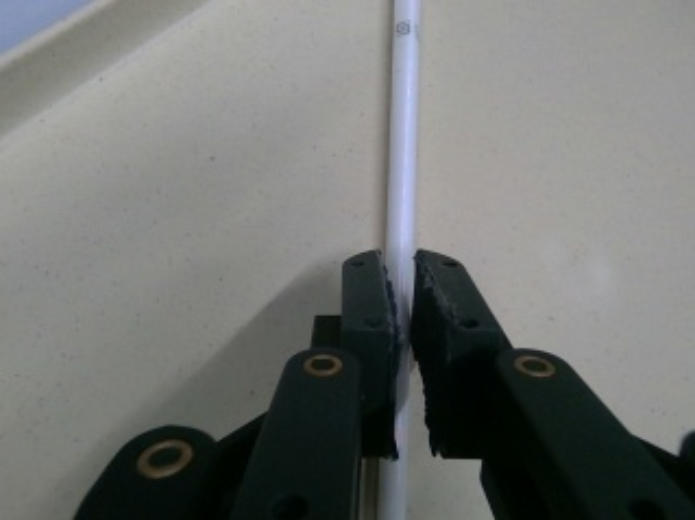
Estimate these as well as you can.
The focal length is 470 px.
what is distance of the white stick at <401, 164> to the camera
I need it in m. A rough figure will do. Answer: 0.13 m
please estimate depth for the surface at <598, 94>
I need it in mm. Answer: 157 mm
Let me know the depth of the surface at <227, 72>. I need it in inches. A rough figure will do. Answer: 5 in
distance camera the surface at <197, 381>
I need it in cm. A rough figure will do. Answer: 10 cm
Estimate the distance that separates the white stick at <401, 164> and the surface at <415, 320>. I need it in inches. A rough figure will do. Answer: 2 in
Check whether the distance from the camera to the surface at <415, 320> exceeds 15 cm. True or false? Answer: False
